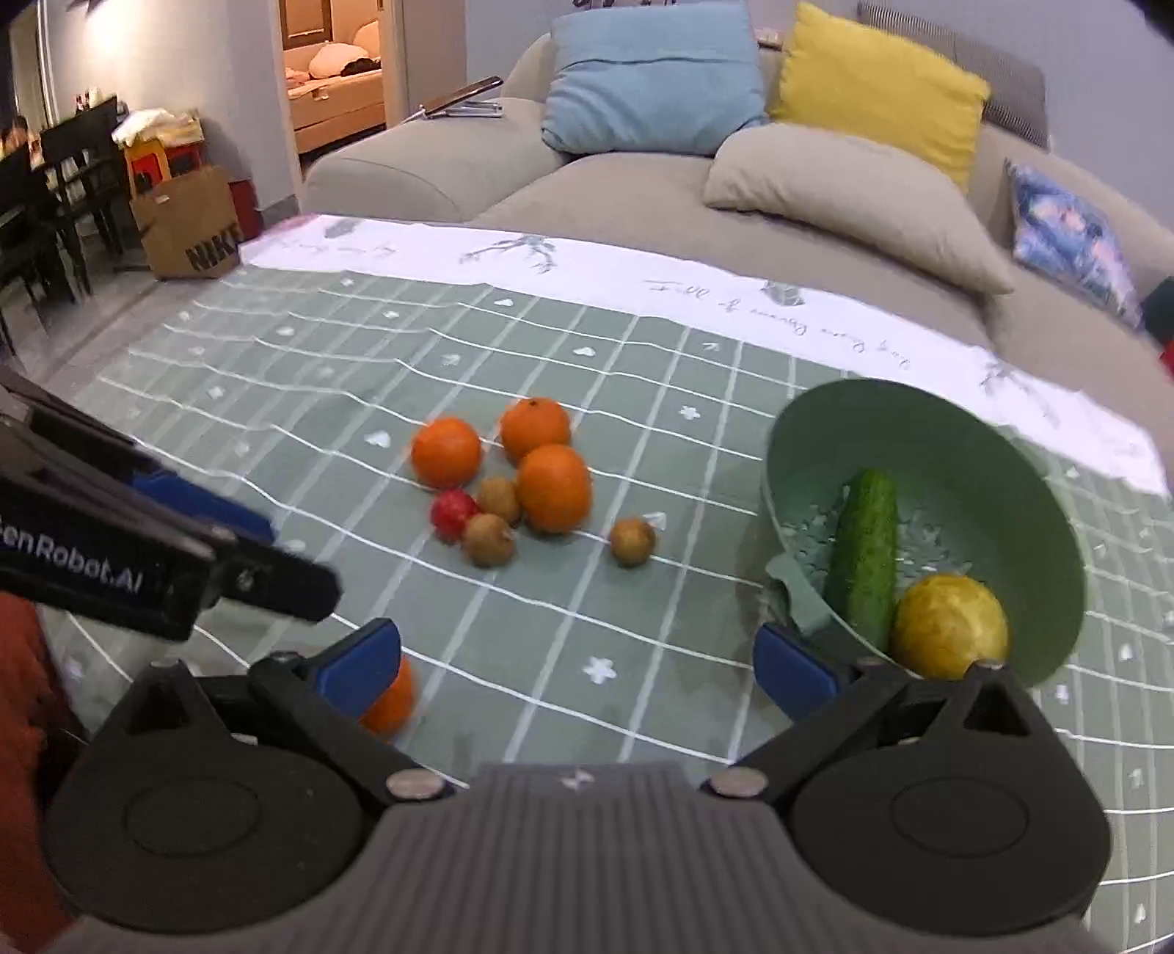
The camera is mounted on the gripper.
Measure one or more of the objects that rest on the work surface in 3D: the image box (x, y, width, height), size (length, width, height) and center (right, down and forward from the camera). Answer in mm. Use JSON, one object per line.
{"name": "small brown fruit", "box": [462, 513, 54, 55], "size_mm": [24, 20, 23], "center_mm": [-51, 36, 287]}
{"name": "orange fruit", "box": [516, 444, 76, 90], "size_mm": [37, 34, 42], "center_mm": [-18, 11, 299]}
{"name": "small brown fruit", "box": [610, 518, 47, 50], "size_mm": [22, 19, 20], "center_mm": [24, 37, 291]}
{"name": "small red fruit", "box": [430, 489, 51, 56], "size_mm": [24, 22, 21], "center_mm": [-73, 24, 298]}
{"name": "small brown fruit", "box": [476, 477, 46, 49], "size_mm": [25, 18, 25], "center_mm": [-48, 17, 304]}
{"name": "orange fruit", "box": [411, 418, 71, 71], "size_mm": [39, 32, 33], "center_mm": [-83, -11, 322]}

